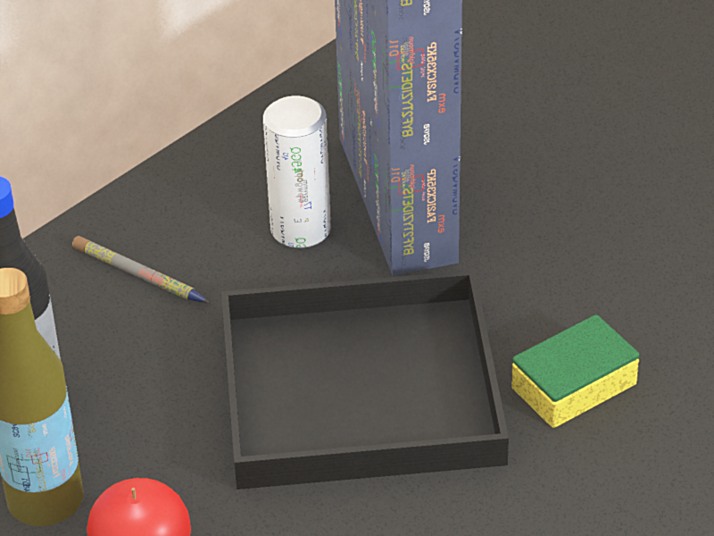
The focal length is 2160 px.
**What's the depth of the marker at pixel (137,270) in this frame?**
Roughly 186cm.

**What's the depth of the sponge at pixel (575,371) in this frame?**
Roughly 173cm.

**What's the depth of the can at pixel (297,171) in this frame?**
Roughly 183cm.

